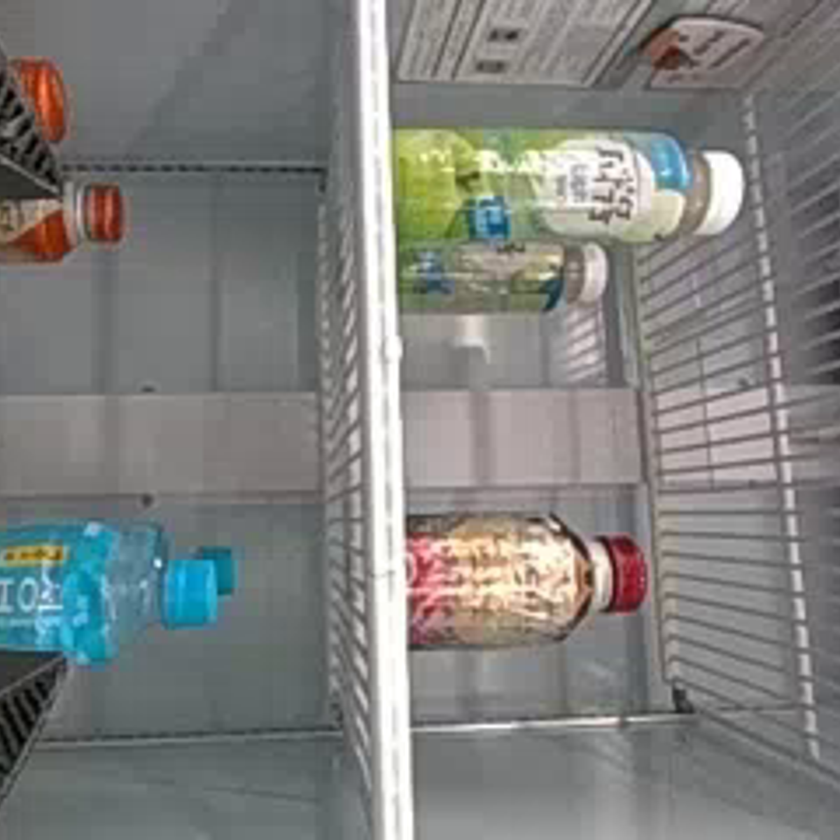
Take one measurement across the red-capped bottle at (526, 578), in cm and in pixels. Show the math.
Actual span ≈ 5.9 cm
Edge pixels: (526, 516), (526, 642)
Span in the image = 642 - 516 = 126 px
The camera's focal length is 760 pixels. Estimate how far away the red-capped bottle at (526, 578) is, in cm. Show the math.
Depth = focal length · actual span / span in the image = 760 · 5.9 / 126 = 35.6 cm
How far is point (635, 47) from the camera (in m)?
0.487
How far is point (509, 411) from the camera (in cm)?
65.0
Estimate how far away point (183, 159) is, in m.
0.625
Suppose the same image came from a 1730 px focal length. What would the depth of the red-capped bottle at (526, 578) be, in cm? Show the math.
Depth = focal length · actual span / span in the image = 1730 · 5.9 / 126 = 81.0 cm
